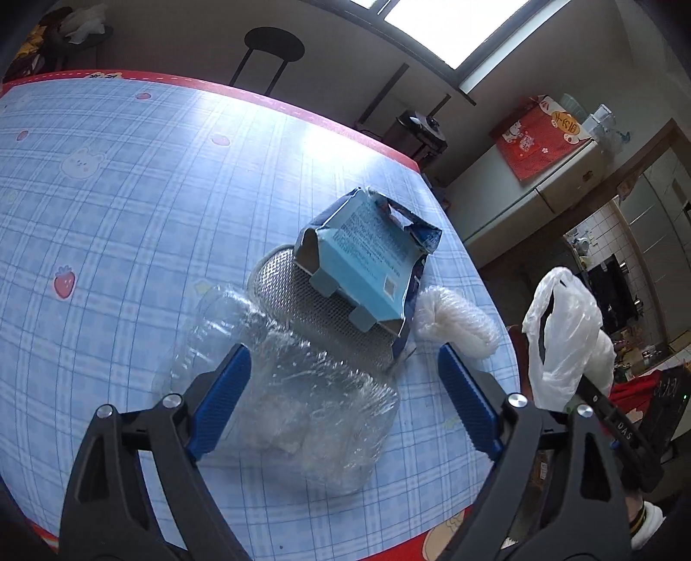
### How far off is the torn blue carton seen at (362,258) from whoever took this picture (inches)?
9.7 in

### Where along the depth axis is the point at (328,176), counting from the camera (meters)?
0.356 m

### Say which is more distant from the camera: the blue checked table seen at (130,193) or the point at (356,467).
the blue checked table seen at (130,193)

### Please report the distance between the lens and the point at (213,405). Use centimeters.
7.1 cm

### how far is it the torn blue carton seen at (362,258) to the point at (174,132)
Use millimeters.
286 mm

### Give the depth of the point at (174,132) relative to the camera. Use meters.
0.248 m

